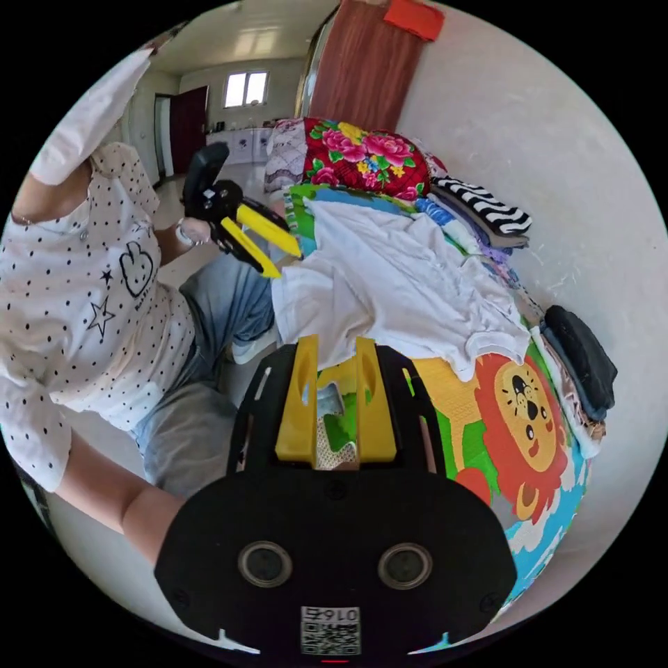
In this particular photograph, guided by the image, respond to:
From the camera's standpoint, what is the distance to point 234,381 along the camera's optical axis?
96.8cm

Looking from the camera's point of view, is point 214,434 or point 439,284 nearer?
point 214,434

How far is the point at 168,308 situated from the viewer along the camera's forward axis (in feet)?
1.191

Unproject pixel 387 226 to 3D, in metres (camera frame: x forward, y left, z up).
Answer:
(0.648, -0.197, 0.419)

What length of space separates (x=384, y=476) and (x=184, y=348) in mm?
540

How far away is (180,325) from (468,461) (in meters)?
0.675

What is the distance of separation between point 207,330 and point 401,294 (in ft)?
1.879

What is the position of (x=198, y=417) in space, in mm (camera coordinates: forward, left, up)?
(377, 324, -185)

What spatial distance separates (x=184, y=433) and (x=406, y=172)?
1504mm

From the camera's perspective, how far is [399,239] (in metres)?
0.589

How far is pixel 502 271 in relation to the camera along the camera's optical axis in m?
0.803

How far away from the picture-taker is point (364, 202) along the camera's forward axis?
776 millimetres

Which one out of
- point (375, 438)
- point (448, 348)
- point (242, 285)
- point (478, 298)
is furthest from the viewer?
point (242, 285)

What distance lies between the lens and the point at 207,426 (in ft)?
1.228

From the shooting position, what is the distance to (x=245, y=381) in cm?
98.5

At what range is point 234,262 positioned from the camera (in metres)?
0.598

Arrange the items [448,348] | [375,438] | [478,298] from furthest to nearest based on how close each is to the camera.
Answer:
[478,298]
[448,348]
[375,438]

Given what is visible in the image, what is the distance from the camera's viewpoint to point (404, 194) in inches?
36.84

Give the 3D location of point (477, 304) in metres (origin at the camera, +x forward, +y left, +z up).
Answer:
(0.459, -0.399, 0.096)

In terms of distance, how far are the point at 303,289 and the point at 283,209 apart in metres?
0.483

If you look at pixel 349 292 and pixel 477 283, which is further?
pixel 477 283

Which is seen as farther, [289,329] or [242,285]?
[242,285]

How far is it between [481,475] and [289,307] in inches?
18.74
